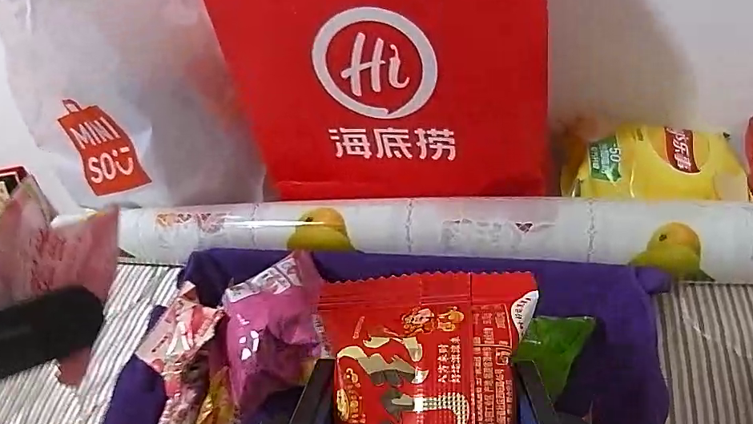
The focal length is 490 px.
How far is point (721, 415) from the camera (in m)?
0.27
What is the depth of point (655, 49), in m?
0.38
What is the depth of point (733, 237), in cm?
29.3
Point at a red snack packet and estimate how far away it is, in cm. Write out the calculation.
Position in the image: (422, 348)
Edge pixels: (335, 412), (515, 416)
Apparent span = √((515 - 335)² + (416 - 412)²) = 180 px
Physical span ≈ 3.8 cm
Depth = focal length · physical span / apparent span = 490 · 3.8 / 180 = 10.3 cm
